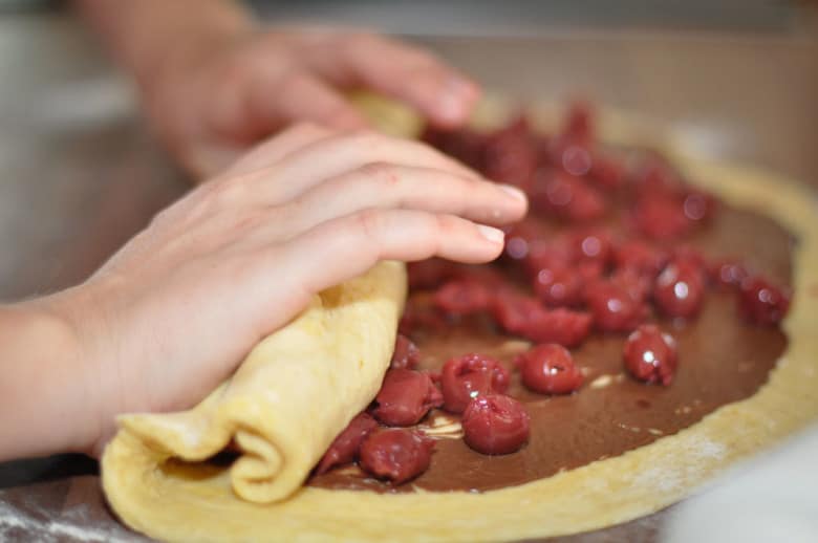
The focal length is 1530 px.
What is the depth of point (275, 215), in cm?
40.6
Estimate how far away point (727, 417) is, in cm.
42.8
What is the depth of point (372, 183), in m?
0.41
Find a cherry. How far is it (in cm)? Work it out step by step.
Location: (557, 326)
Opposite edges: (516, 332), (589, 326)
Size in pixels = √((589 − 516)² + (332 − 326)²) = 73 px
Physical size ≈ 2.2 cm
Distance = focal length × physical size ÷ size in pixels = 1530 × 2.2 ÷ 73 = 46.1 cm
